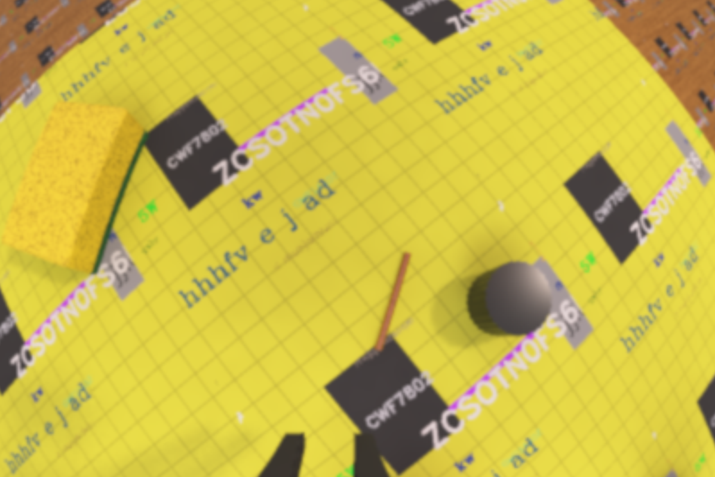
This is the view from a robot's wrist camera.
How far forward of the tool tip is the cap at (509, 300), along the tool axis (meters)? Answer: The approach-axis offset between the TCP and the cap at (509, 300) is 0.063 m.
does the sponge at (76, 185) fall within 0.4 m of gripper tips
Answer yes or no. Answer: Yes
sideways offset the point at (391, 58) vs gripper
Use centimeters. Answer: For the fingers to line up with the point at (391, 58), the hand should shift 3.4 cm right.
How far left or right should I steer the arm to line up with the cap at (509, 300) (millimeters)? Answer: Taken left-right from the claw, the cap at (509, 300) is located 88 mm right.
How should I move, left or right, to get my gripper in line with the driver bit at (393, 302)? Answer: To grasp the driver bit at (393, 302), the jaws have to slide right.
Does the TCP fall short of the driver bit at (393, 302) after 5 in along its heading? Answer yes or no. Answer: No
